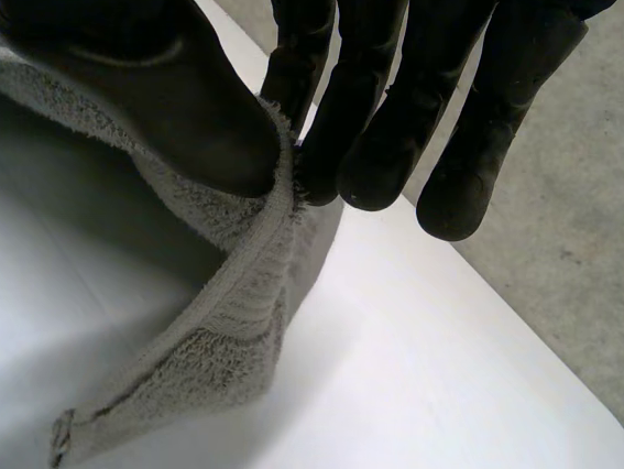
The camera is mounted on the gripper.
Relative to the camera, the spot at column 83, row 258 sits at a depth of 21.8 cm.
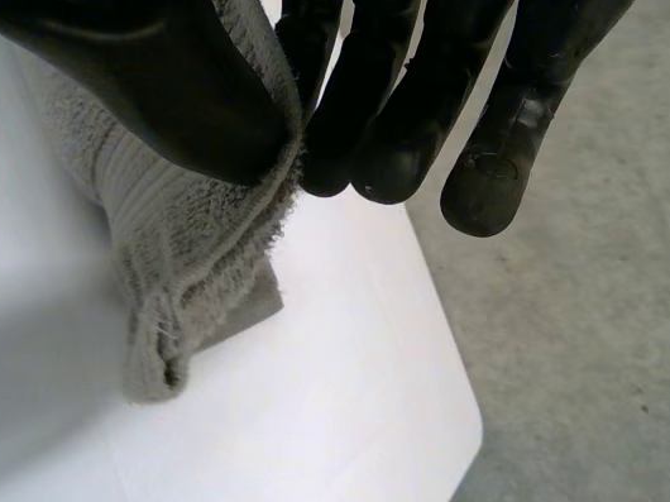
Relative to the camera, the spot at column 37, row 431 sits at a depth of 27.0 cm.
